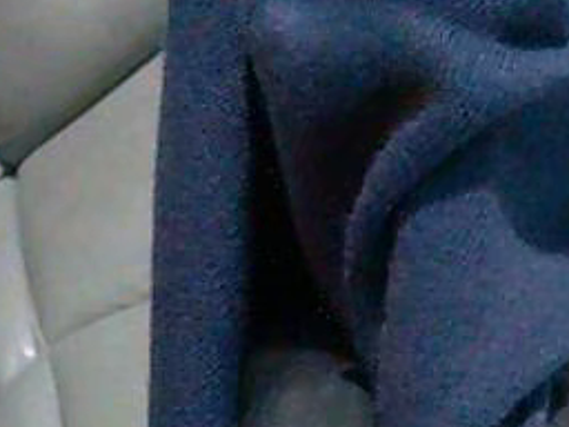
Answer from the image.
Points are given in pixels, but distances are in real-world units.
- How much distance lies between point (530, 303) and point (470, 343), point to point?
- 7 millimetres
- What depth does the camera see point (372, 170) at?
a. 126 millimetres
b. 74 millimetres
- b.
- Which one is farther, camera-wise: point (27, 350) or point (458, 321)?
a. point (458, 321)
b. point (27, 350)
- b.
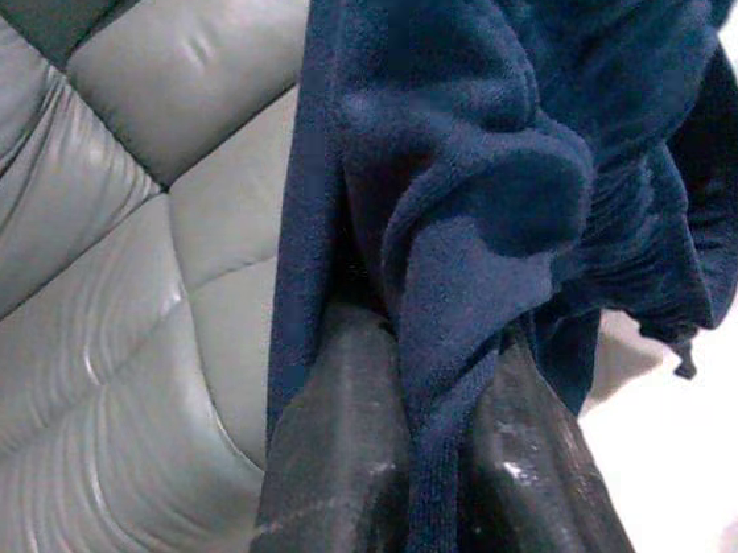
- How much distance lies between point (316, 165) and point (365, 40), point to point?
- 18 millimetres
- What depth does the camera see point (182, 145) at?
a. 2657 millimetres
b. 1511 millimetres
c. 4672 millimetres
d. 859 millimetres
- d.
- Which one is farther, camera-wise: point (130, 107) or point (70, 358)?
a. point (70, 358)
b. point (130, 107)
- b.
